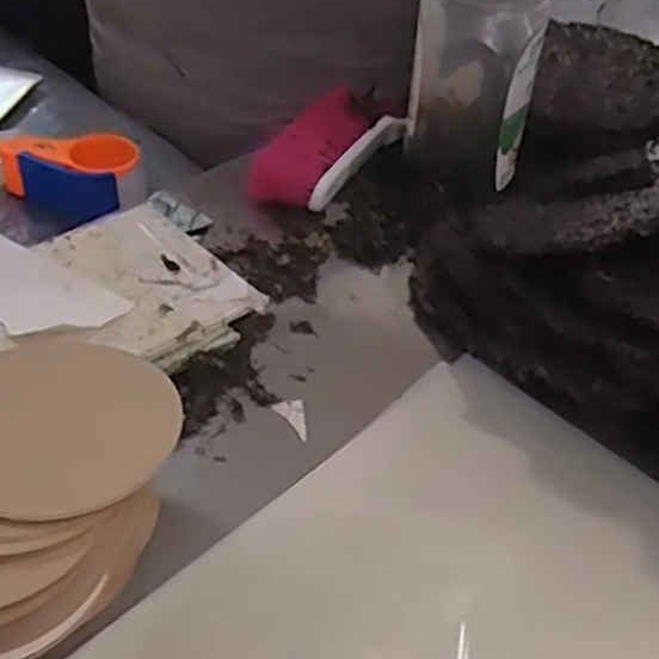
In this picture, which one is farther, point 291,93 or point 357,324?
point 291,93

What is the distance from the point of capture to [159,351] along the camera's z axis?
0.644 m

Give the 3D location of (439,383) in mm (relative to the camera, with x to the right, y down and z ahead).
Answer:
(87, 43, 656)

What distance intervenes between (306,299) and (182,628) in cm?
33.5

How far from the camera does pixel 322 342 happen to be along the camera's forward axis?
0.695m

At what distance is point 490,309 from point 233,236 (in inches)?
10.30

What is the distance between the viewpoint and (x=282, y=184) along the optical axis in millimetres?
828

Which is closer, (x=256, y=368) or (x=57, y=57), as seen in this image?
(x=256, y=368)

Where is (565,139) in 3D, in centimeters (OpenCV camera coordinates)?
(24.9, -20.1, 88.6)

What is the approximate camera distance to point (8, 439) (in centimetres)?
48.0

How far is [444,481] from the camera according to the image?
1.884ft

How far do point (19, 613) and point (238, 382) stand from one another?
256 mm

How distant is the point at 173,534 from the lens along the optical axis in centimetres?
52.0

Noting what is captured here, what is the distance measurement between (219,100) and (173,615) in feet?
2.433

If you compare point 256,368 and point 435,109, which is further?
point 435,109

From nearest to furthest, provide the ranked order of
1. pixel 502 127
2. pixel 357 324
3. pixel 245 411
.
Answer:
pixel 245 411
pixel 357 324
pixel 502 127

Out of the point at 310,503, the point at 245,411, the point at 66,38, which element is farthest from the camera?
the point at 66,38

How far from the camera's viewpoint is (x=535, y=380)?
2.150 feet

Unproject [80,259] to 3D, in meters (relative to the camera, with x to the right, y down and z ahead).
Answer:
(-0.210, -0.059, 0.712)

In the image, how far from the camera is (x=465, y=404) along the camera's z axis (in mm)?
644

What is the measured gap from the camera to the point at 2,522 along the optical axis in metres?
0.456

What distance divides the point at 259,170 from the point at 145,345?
272 mm

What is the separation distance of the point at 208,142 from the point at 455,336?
54.9 centimetres
